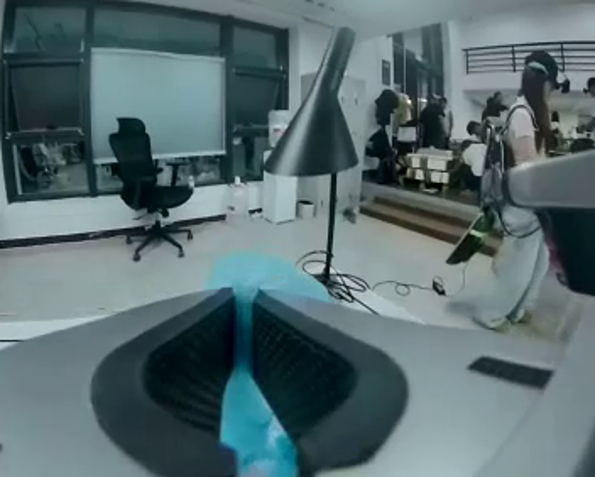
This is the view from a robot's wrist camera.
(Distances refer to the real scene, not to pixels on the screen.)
Straight-line distance, the point at 421,5 to the point at 244,29?

2.45 metres

The point at 411,213 is further than the point at 174,80 by how much?

1.01 metres

How far is the point at 413,41 from where the picture was taken?

4.56 metres

In this picture, how far from the camera is the point at 198,256?

2.14 metres

How distant is the point at 411,213 from the point at 174,80?

3.27 metres

